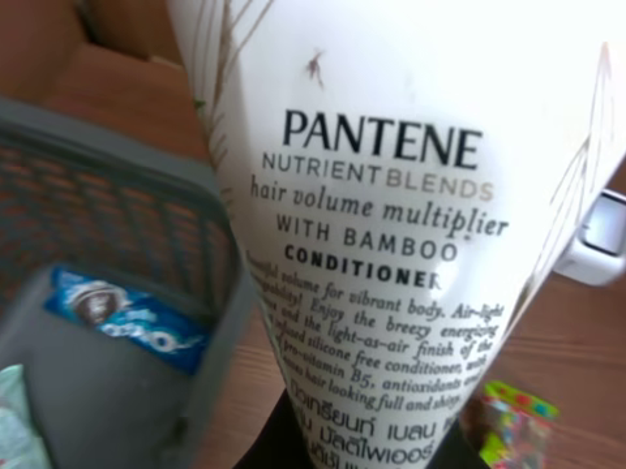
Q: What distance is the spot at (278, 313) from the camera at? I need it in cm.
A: 6.2
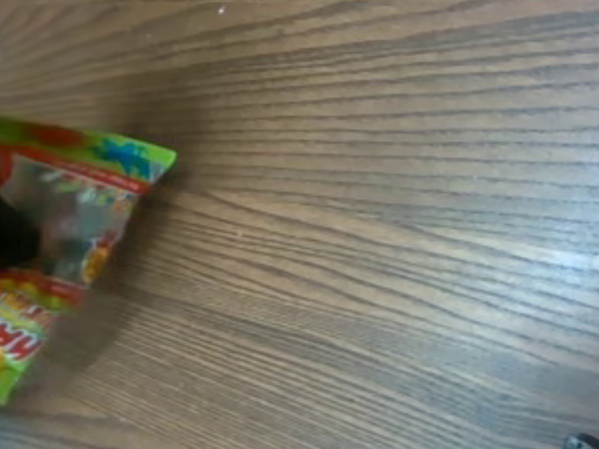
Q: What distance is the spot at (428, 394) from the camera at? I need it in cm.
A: 33.7
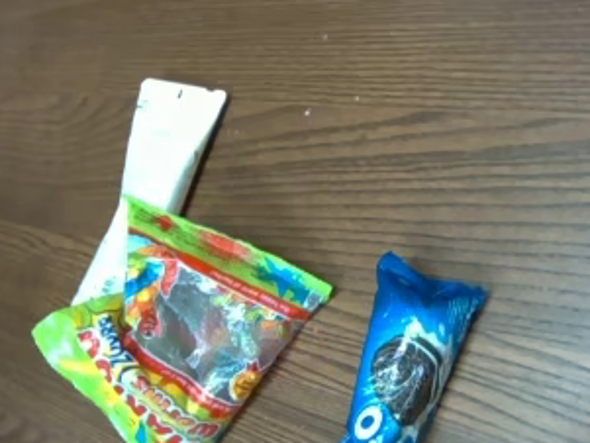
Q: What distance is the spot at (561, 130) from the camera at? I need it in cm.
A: 33.8
